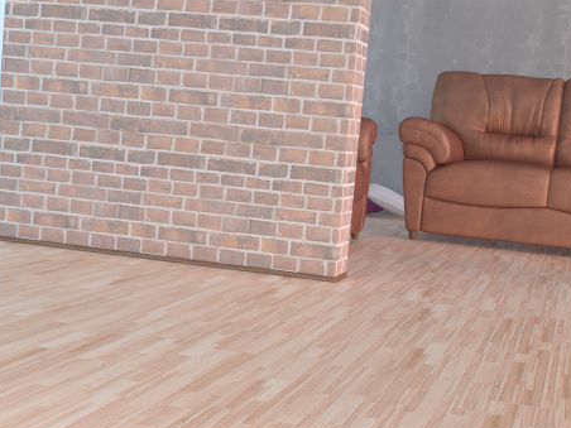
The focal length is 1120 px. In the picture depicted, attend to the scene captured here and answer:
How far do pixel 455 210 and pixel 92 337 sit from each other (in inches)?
135

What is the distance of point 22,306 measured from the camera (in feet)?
10.2

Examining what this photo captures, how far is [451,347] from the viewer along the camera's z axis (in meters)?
3.06

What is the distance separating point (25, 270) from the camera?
3.75m

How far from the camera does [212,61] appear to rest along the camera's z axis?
4.19 m

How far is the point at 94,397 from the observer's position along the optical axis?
7.29 ft

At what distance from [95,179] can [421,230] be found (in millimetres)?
2186

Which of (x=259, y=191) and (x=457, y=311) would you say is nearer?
(x=457, y=311)

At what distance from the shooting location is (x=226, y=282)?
3895 mm

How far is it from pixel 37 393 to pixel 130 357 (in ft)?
1.33

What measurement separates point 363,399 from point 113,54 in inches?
90.9

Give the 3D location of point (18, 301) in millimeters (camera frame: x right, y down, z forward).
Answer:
(-758, 248, 3189)

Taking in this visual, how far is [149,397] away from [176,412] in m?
0.12

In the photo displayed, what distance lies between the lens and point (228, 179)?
13.8ft

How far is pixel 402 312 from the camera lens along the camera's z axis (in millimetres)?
3578

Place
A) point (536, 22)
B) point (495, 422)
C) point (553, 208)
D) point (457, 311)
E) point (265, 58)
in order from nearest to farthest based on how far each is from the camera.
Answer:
point (495, 422) < point (457, 311) < point (265, 58) < point (553, 208) < point (536, 22)

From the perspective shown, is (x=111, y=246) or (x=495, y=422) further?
(x=111, y=246)

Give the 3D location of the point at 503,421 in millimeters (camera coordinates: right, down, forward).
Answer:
(452, 430, 2312)

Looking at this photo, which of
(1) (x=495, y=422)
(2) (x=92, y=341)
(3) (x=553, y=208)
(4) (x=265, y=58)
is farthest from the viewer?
(3) (x=553, y=208)

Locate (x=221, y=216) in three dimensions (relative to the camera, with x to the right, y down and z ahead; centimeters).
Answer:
(-24, 1, 422)

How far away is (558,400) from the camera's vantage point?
254 cm

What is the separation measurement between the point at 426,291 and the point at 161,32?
139 centimetres

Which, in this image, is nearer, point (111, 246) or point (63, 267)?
point (63, 267)
